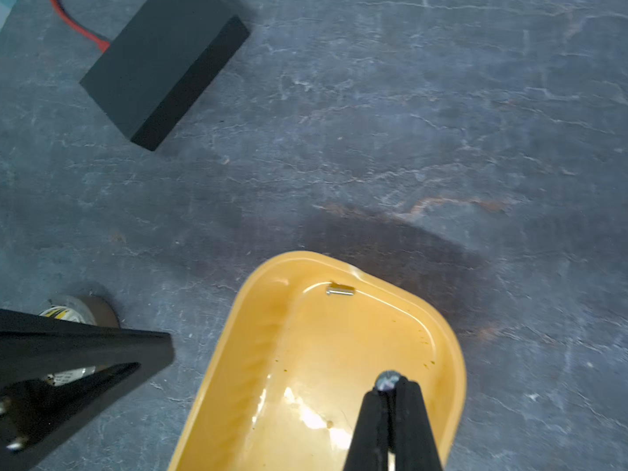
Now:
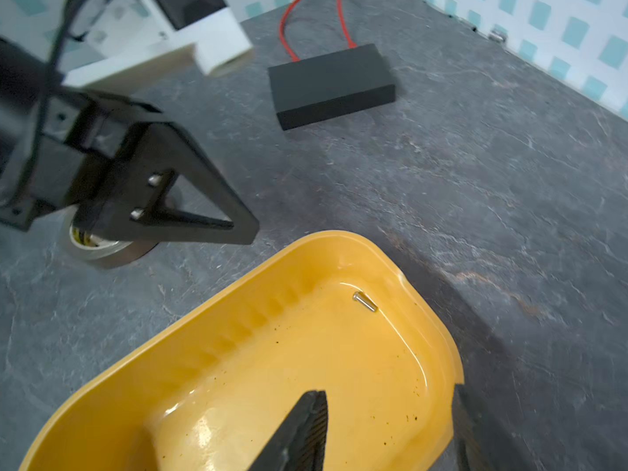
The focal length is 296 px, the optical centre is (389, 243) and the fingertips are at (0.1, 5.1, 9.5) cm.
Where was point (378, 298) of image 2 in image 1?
[349, 282]
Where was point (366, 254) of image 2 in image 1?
[313, 264]
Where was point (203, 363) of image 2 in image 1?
[235, 427]
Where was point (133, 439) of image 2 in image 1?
out of view
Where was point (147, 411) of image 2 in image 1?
out of view
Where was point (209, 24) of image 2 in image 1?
out of view
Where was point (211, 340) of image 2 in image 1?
[229, 408]
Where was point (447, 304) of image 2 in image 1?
[415, 246]
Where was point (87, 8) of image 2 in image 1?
out of view
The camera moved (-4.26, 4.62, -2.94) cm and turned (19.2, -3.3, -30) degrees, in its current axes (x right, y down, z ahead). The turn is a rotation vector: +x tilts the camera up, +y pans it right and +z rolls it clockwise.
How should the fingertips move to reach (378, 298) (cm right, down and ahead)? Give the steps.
Same point in image 1: (349, 282)
Lens distortion: small
Without the rotation = (349, 282) rotated by (-19.2, 3.3, 30) degrees = (320, 362)
Parallax in y = 362 - 298 = 64 px
Pixels from centre = 362 - 243 = 119 px
Depth = (focal length × move down - pixels from centre × move ahead) / parallax = (296 × 4.62 - 119 × (-2.94)) / 64 = (1367.52 - (-349.86)) / 64 = 1717.38 / 64 = 26.8 cm
Right of the camera ≈ -1.0 cm
Down from the camera ≈ 4.7 cm
Offset = (right, down, depth) - fingertips = (-1.0, 4.7, 26.8) - (0.1, 5.1, 9.5) = (-1.1, -0.4, 17.3) cm
Between the fingers? no
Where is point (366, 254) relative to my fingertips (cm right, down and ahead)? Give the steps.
Same point in image 1: (313, 264)
Lens distortion: small
Without the rotation = (313, 264) rotated by (-19.2, 3.3, 30) degrees = (300, 324)
Parallax in y = 324 - 254 = 70 px
Pixels from centre = 324 - 243 = 81 px
Depth = (focal length × move down - pixels from centre × move ahead) / parallax = (296 × 4.62 - 81 × (-2.94)) / 70 = (1367.52 - (-238.14)) / 70 = 1605.66 / 70 = 22.9 cm
Right of the camera = (x - centre x) × depth / focal length = (366 - 389) × 22.9 / 296 = -1.8 cm
Down from the camera = (y - centre y) × depth / focal length = (254 - 243) × 22.9 / 296 = 0.9 cm
Offset = (right, down, depth) - fingertips = (-1.8, 0.9, 22.9) - (0.1, 5.1, 9.5) = (-1.9, -4.2, 13.4) cm
Between the fingers? no
